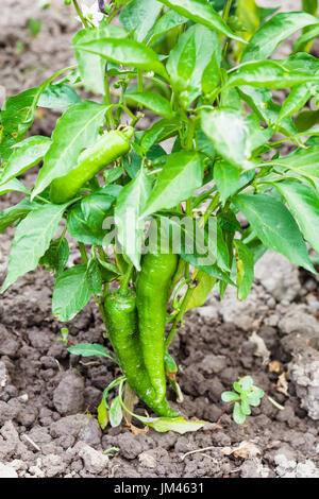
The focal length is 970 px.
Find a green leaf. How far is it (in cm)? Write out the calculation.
Location: (132, 216)
Opposite edges: (137, 270), (141, 168)
Size in pixels = sqrt((141 - 137)**2 + (270 - 168)**2) = 102 px
Physical size ~ 6.7 cm
Depth = focal length * physical size / size in pixels = 970 * 6.7 / 102 = 63.7 cm
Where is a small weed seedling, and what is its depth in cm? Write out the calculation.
Location: (242, 398)
Opposite edges: (235, 422), (250, 377)
Size in pixels = sqrt((250 - 235)**2 + (422 - 377)**2) = 47 px
Physical size ~ 3.9 cm
Depth = focal length * physical size / size in pixels = 970 * 3.9 / 47 = 80.5 cm
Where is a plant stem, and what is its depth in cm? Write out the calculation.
Location: (179, 316)
Opposite edges: (165, 350), (192, 286)
Size in pixels = sqrt((192 - 165)**2 + (350 - 286)**2) = 69 px
Physical size ~ 5.7 cm
Depth = focal length * physical size / size in pixels = 970 * 5.7 / 69 = 80.1 cm
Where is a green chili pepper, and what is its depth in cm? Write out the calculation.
Location: (154, 312)
Opposite edges: (155, 253), (158, 399)
Size in pixels = sqrt((158 - 155)**2 + (399 - 253)**2) = 146 px
Physical size ~ 10.9 cm
Depth = focal length * physical size / size in pixels = 970 * 10.9 / 146 = 72.4 cm
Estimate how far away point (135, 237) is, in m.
0.633
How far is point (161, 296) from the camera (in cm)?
71.8
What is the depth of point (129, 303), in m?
0.725
